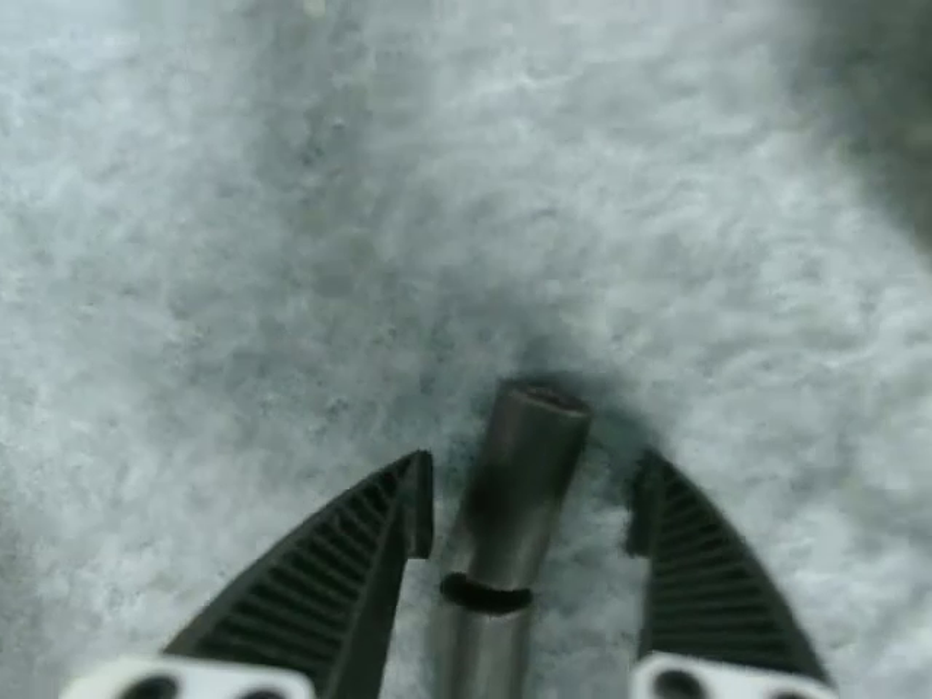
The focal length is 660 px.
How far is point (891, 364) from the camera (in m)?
0.100
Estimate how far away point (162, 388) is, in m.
0.138
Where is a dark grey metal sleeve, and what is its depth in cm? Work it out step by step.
Position in the image: (539, 425)
Edge pixels: (452, 532), (544, 556)
Apparent size = √((544 − 452)² + (556 − 532)²) = 95 px
Real size ≈ 1.6 cm
Distance = focal length × real size ÷ apparent size = 660 × 1.6 ÷ 95 = 11.1 cm
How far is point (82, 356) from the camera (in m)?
0.144
